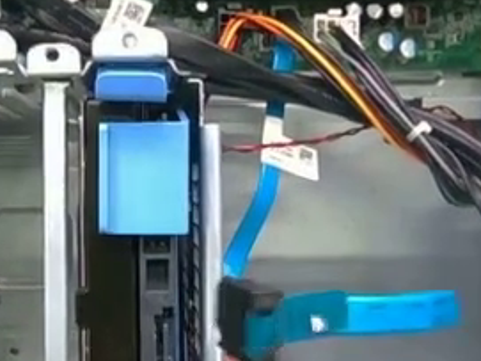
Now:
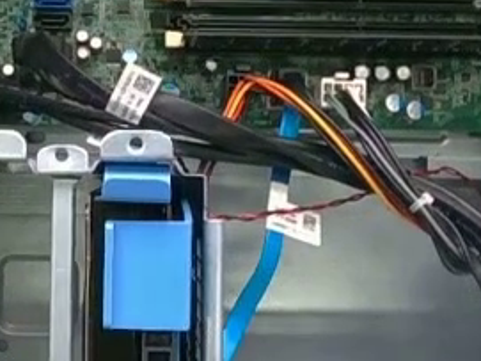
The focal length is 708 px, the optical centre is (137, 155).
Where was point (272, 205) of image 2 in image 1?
[267, 138]
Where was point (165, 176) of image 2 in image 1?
[161, 75]
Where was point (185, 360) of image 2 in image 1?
[183, 265]
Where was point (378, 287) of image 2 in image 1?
[376, 232]
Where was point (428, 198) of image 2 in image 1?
[426, 126]
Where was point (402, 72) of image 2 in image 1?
[394, 9]
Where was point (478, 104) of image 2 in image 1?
[471, 42]
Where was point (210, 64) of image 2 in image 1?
[201, 5]
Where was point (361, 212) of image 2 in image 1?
[358, 152]
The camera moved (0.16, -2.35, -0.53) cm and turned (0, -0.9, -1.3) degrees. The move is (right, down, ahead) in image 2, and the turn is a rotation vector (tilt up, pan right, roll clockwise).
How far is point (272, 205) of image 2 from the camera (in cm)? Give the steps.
Same point in image 1: (267, 138)
Lens distortion: small
With the camera's turn undone = (267, 138) rotated by (0, 0.9, 1.3) degrees = (279, 141)
Shift in y = 141 − 205 = -64 px
Pixels from centre = 141 − 155 = -14 px
Depth = (focal length × move down − pixels from centre × move ahead) / shift = (708 × (-2.35) − (-14) × (-0.53)) / (-64) = (-1663.8 − 7.42) / (-64) = -1671.22 / (-64) = 26.1 cm
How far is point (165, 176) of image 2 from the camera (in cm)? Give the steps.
Same point in image 1: (161, 75)
Lens distortion: small
With the camera's turn undone = (161, 75) rotated by (0, 0.9, 1.3) degrees = (174, 76)
Shift in y = 76 − 176 = -100 px
Pixels from centre = 76 − 155 = -79 px
Depth = (focal length × move down − pixels from centre × move ahead) / shift = (708 × (-2.35) − (-79) × (-0.53)) / (-100) = (-1663.8 − 41.87) / (-100) = -1705.67 / (-100) = 17.1 cm
